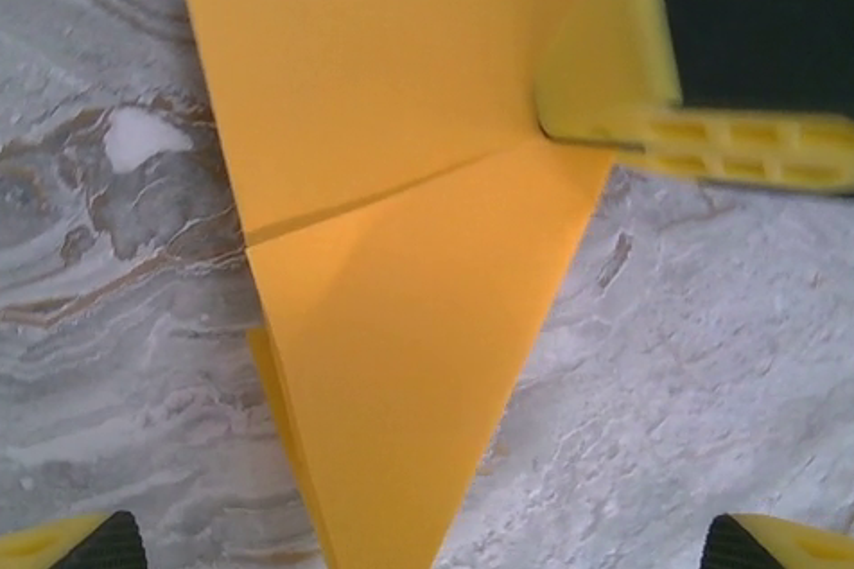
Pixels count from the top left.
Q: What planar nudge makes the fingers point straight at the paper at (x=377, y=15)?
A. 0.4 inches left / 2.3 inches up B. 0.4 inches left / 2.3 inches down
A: A
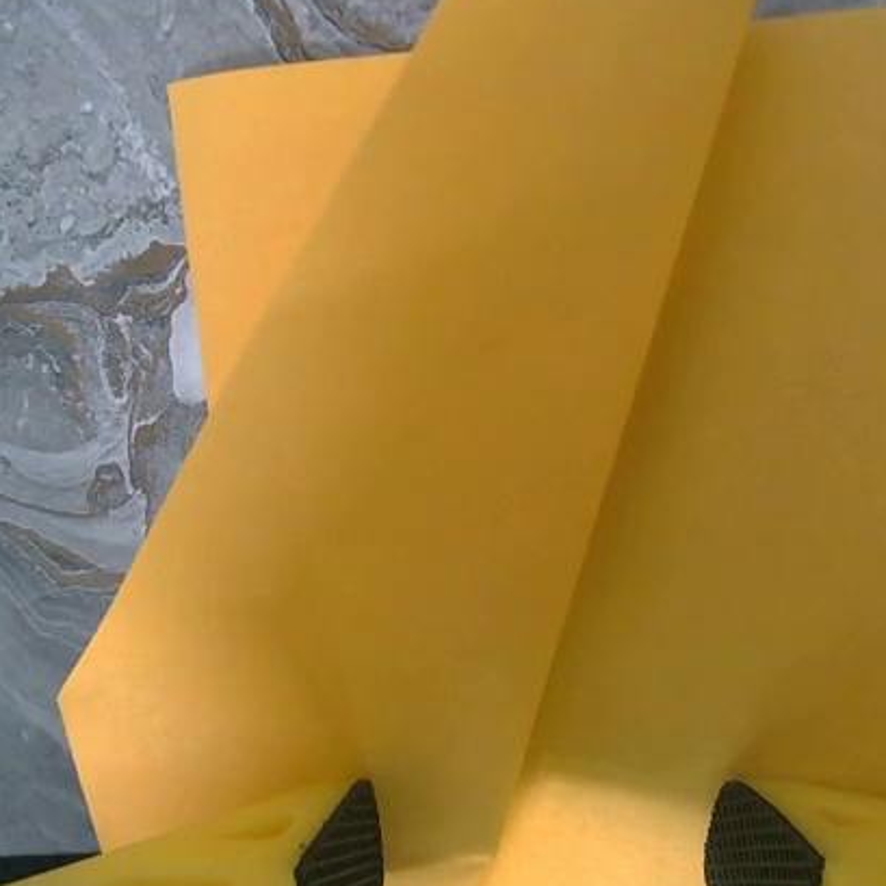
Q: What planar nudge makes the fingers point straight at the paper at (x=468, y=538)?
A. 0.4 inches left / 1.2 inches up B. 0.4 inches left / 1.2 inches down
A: A
